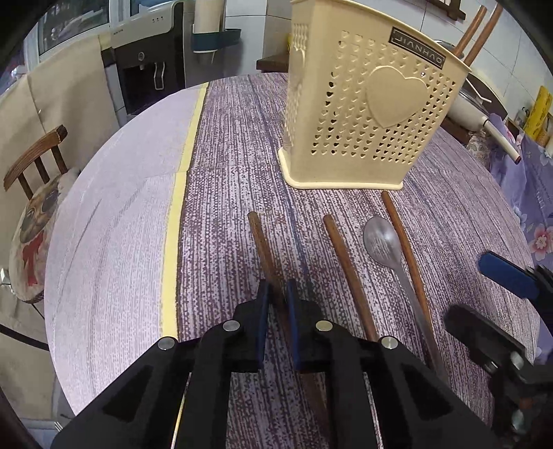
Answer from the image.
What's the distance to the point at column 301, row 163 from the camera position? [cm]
That's 16.1 centimetres.
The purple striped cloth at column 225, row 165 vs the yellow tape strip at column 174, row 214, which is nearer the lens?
The yellow tape strip sits closer.
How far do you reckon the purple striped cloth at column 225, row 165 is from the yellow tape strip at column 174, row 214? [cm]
The distance is about 6.8 centimetres.
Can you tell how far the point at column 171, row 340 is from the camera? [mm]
Close to 64 millimetres.
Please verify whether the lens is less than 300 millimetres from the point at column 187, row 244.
yes
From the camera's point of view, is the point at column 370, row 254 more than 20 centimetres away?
no
